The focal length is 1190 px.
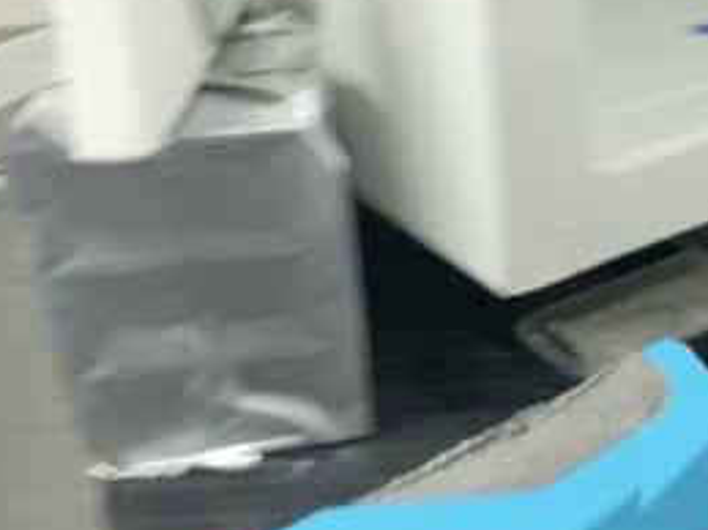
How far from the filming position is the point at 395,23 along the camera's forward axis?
1.221ft

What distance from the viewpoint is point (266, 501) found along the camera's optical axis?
0.387m

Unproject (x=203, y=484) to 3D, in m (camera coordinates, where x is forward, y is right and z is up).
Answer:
(0.396, -0.047, -0.070)

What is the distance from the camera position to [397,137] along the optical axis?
0.399m

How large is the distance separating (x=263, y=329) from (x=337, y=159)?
0.186ft

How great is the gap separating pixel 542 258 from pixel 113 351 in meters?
0.132

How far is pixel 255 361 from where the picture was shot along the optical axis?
372 mm

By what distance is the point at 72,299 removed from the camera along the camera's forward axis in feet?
1.186

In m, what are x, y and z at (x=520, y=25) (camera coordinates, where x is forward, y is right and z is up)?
(0.329, 0.046, 0.067)

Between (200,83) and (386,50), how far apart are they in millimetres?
59

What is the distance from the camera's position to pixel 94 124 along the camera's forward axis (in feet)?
1.059

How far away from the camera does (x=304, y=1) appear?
436mm

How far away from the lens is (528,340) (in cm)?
39.5

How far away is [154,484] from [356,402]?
0.236ft

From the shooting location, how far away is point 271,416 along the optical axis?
381 millimetres

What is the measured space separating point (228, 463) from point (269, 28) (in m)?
0.149

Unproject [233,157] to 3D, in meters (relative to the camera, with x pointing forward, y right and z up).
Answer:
(0.341, -0.033, 0.031)

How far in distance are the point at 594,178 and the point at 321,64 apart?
120mm
